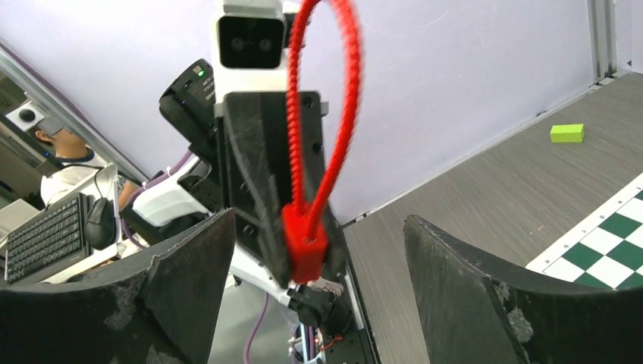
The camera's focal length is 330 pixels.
The estimated depth of the point at x=112, y=48 from the camera is 60 cm.
Measured point to point, the point at x=123, y=230 and the point at x=112, y=48 are 34 cm apart.
The point at x=138, y=42 appears at a camera distance of 60 cm.
